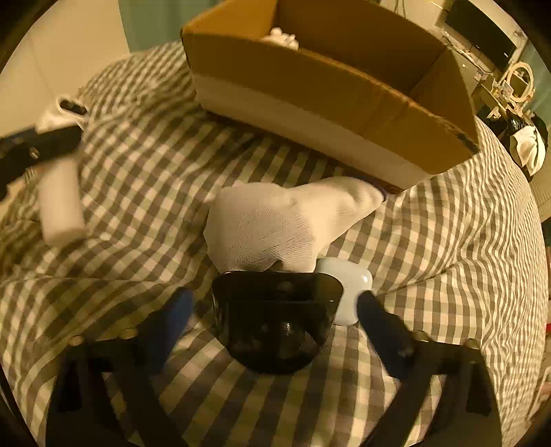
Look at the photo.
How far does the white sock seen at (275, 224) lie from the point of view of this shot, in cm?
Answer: About 11.9 cm.
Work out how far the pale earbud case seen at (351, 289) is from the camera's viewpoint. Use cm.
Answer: It's 13.7 cm away.
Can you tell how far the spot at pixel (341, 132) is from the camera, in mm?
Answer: Its depth is about 126 mm.
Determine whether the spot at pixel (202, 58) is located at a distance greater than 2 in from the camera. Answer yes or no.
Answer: yes
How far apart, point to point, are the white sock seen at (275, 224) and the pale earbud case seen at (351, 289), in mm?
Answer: Estimated: 72 mm.
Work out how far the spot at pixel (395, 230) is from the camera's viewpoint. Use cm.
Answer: Close to 15.5 cm.
